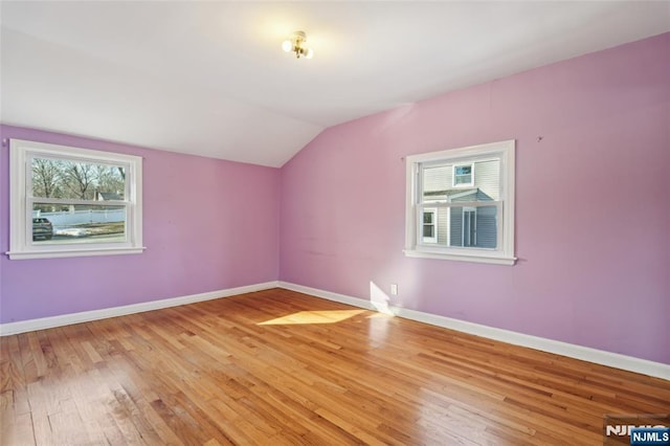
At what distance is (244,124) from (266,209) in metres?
1.67

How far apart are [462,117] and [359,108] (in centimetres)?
129

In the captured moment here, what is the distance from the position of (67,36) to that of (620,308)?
197 inches

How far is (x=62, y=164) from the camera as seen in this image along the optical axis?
11.9 feet

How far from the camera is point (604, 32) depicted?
2.39 m

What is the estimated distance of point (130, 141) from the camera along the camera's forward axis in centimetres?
395

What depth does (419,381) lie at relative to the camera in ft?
7.74

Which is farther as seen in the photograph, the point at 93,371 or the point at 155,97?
the point at 155,97

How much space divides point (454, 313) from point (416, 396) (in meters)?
1.56

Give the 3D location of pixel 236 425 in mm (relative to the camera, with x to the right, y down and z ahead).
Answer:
(-592, 1213, 1848)

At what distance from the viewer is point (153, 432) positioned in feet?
5.82

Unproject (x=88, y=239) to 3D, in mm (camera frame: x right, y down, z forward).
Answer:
(-3067, 202, 3838)

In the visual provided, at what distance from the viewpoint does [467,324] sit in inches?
133

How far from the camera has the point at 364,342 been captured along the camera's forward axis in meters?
3.11

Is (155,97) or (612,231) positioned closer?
(612,231)

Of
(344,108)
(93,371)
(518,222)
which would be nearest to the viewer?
(93,371)

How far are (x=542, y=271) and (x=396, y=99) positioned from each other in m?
2.44

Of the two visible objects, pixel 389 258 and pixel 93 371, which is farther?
pixel 389 258

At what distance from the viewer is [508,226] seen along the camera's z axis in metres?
3.12

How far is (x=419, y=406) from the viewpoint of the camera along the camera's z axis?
204 centimetres

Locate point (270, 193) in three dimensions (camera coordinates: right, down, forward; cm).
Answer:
(-116, -54, 556)

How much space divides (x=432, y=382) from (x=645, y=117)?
271 centimetres

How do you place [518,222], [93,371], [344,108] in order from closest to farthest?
[93,371]
[518,222]
[344,108]
